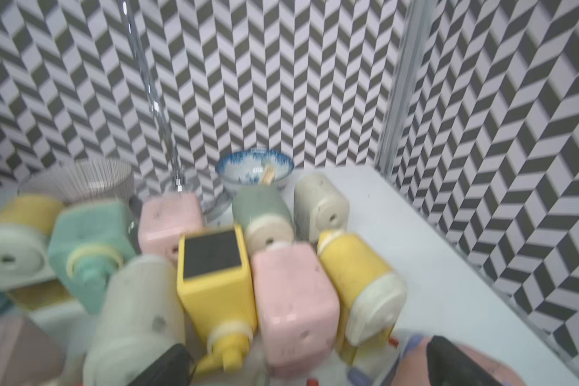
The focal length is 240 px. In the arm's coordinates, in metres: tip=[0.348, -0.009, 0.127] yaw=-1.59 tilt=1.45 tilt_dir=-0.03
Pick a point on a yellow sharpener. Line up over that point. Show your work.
Yellow sharpener: pixel (216, 294)
Spot straight below the gripper: below the image
Offset right in the image ~ -0.053 m
Offset up in the image ~ 0.070 m
Image right, in the arm's axes = (cos(yaw), sin(yaw)) = (cos(-1.59), sin(-1.59)) = (-0.019, -1.000)
Image up, in the arm's axes = (-sin(yaw), cos(yaw)) = (1.000, -0.019)
Move = offset right * image right + offset up * image up = -0.053 * (-0.019, -1.000) + 0.070 * (1.000, -0.019) = (0.071, 0.052) m
Target = tip + move = (0.348, -0.009) + (0.071, 0.052) = (0.419, 0.043) m
Length of the move = sqrt(0.071**2 + 0.052**2) = 0.088 m
Lined up before moving (within 0.02 m)? 0.088 >= 0.02, so no
